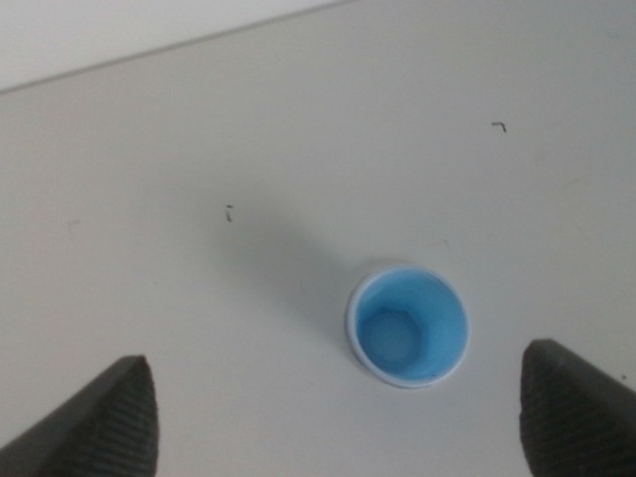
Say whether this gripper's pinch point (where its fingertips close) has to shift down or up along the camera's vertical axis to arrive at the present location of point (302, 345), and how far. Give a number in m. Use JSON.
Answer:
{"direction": "down", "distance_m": 0.048}

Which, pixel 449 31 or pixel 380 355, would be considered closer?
pixel 380 355

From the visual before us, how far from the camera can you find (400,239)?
0.455 meters

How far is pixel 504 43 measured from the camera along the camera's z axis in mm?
504

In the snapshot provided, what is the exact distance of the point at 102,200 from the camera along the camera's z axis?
1.521 ft

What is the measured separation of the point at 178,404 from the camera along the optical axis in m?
0.421

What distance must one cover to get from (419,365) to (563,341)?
108 mm

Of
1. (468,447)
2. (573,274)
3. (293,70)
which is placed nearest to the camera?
(468,447)

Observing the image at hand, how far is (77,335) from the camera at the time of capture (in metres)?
0.435

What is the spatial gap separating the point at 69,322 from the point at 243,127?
0.196 metres

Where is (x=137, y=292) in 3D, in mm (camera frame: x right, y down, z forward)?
(-132, 39, 444)

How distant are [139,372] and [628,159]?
18.46 inches

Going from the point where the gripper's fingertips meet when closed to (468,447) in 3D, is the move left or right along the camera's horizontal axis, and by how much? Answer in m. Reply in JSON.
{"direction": "right", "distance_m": 0.097}

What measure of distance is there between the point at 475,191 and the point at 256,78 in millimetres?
199

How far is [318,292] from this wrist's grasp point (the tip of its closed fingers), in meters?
0.324

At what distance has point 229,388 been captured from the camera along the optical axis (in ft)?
1.388

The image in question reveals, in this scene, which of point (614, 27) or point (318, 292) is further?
point (614, 27)

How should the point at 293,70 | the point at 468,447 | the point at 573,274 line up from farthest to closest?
the point at 293,70
the point at 573,274
the point at 468,447

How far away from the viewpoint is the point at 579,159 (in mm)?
475

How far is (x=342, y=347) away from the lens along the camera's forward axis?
0.431 m

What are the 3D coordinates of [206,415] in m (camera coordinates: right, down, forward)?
(-0.078, 0.123, 0.418)

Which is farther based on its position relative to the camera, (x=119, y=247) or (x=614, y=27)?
(x=614, y=27)

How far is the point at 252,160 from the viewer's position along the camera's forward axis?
47.3cm

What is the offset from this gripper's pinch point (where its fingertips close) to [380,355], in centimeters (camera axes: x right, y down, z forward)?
(3.9, 5.5, 31.0)

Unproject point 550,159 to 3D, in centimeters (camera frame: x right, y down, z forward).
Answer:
(18.5, -6.3, 47.5)

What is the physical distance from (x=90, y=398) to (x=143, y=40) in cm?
43.2

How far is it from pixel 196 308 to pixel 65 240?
11.3 cm
